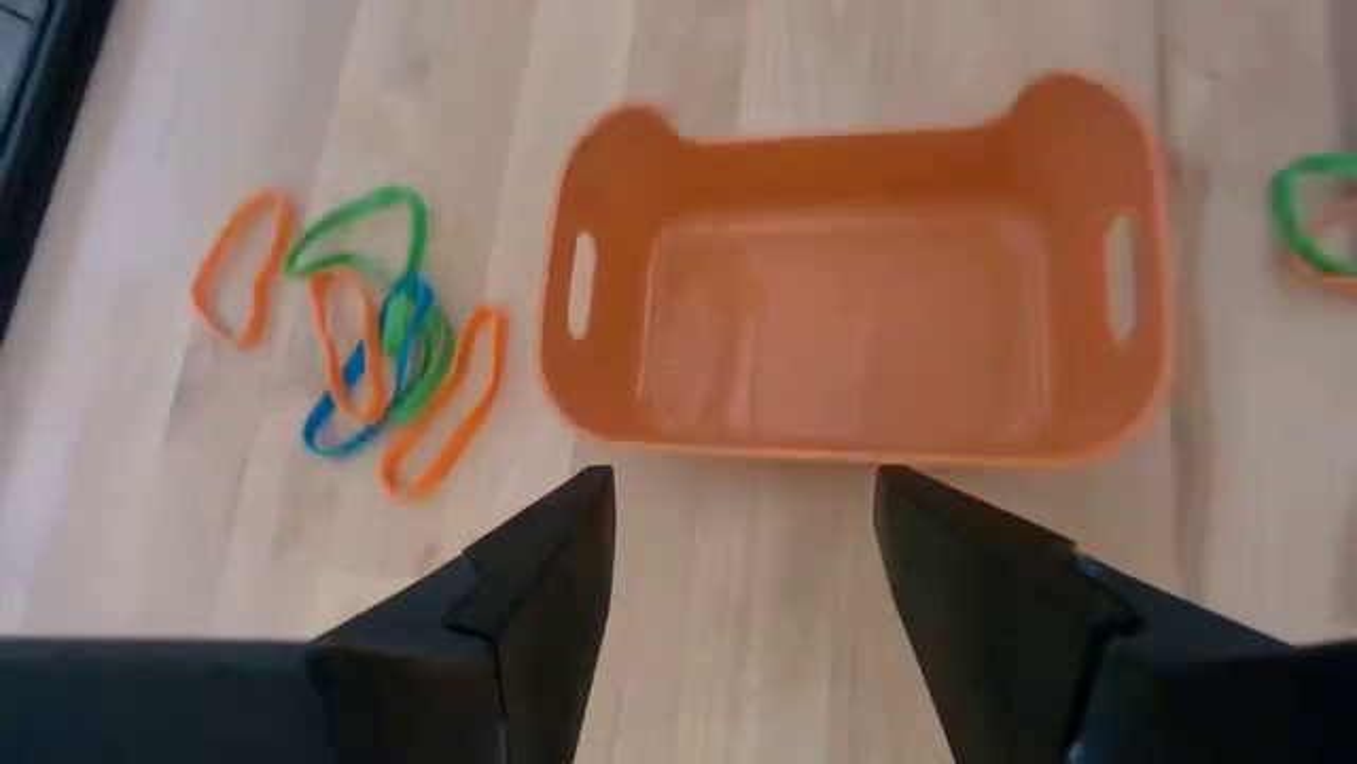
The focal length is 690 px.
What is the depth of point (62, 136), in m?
0.35
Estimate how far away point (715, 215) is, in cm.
24.1
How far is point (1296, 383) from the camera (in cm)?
19.4
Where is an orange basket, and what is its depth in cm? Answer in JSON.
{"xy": [851, 287], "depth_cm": 22.8}
